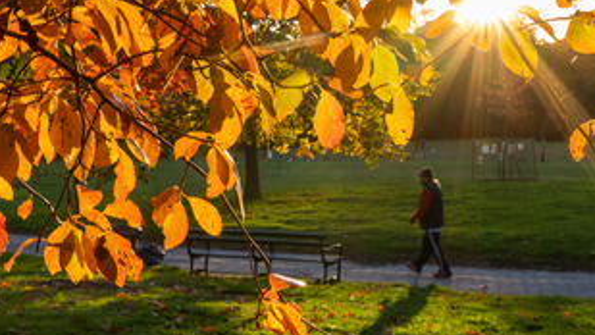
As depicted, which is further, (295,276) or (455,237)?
(455,237)

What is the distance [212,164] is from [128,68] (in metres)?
0.76

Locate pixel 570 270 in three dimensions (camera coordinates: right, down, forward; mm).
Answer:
(4161, 1610, 12511)

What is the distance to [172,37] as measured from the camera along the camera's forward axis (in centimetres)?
206

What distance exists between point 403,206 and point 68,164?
693 inches

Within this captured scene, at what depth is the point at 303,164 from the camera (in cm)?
3790

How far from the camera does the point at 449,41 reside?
1.70m

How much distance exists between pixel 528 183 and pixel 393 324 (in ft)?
58.4

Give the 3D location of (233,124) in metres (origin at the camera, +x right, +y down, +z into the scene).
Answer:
(-0.13, -0.09, 1.57)

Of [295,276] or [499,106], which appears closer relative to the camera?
[295,276]

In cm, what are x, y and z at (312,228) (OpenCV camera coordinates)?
(30, 132, 1679)

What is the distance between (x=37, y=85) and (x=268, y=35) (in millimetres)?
13705

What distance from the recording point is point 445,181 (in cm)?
2678

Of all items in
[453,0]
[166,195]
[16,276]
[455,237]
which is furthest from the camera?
[455,237]

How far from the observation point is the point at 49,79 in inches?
67.6

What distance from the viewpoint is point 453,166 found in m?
34.2

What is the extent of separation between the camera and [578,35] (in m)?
1.45

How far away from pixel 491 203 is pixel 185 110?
11.8m

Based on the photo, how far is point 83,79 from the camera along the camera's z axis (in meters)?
1.44

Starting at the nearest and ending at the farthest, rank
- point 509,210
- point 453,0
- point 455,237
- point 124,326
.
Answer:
1. point 453,0
2. point 124,326
3. point 455,237
4. point 509,210

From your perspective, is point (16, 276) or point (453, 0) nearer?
point (453, 0)

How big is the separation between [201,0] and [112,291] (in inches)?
299

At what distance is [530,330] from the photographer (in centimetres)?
772
